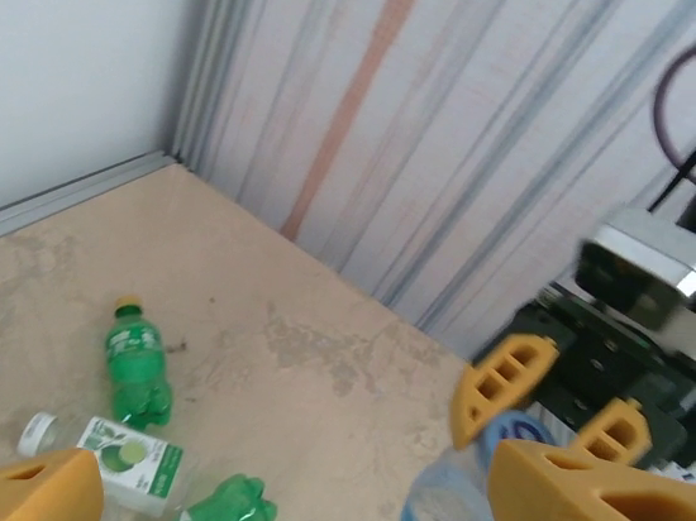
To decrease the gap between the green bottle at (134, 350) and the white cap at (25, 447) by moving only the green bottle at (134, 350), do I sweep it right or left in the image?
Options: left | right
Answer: left
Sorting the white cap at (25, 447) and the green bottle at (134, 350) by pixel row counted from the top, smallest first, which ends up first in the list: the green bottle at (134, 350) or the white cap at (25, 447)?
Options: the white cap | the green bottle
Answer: the green bottle
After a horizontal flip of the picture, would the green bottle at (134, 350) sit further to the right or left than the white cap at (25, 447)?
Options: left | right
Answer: left
